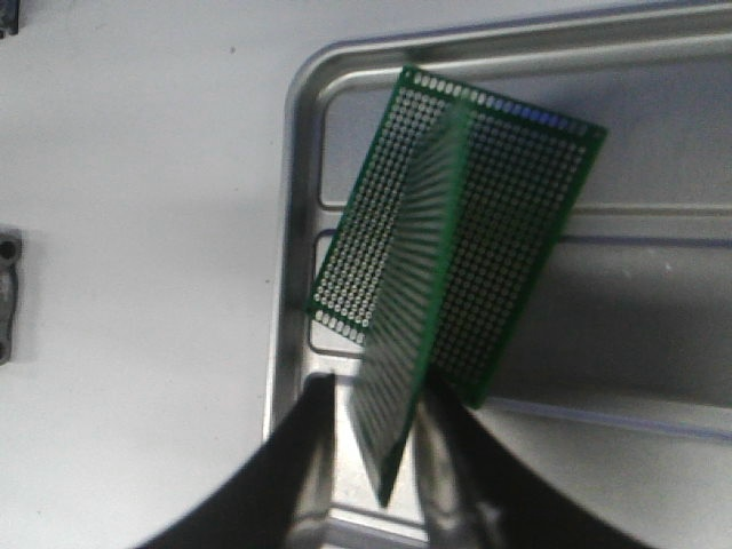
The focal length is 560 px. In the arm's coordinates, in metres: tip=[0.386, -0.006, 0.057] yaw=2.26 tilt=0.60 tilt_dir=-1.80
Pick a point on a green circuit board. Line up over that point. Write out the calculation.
Green circuit board: pixel (418, 310)
Going straight down, the gripper lands at: (377, 416)
Offset right in the picture ~ 0.011 m
Offset up in the picture ~ 0.022 m
Picture right, in the arm's axes = (cos(yaw), sin(yaw)) = (cos(2.26), sin(2.26)) = (-0.636, 0.772)
Picture up, in the arm's axes = (-sin(yaw), cos(yaw)) = (-0.772, -0.636)
Move = offset right * picture right + offset up * picture up = 0.011 * (-0.636, 0.772) + 0.022 * (-0.772, -0.636) = (-0.024, -0.005) m
New position = tip + move = (0.386, -0.006) + (-0.024, -0.005) = (0.362, -0.011) m
Length of the move = sqrt((-0.024)**2 + (-0.005)**2) = 0.025 m
Lined up before moving (within 0.02 m)? 0.025 >= 0.02, so no
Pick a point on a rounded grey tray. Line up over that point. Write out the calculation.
Rounded grey tray: pixel (300, 137)
Going straight down, the gripper lands at: (377, 416)
Offset right in the picture ~ -0.041 m
Offset up in the picture ~ 0.078 m
Picture right, in the arm's axes = (cos(yaw), sin(yaw)) = (cos(2.26), sin(2.26)) = (-0.636, 0.772)
Picture up, in the arm's axes = (-sin(yaw), cos(yaw)) = (-0.772, -0.636)
Move = offset right * picture right + offset up * picture up = -0.041 * (-0.636, 0.772) + 0.078 * (-0.772, -0.636) = (-0.034, -0.081) m
New position = tip + move = (0.386, -0.006) + (-0.034, -0.081) = (0.352, -0.087) m
Length of the move = sqrt((-0.034)**2 + (-0.081)**2) = 0.088 m
Lined up before moving (within 0.02 m)? 0.088 >= 0.02, so no
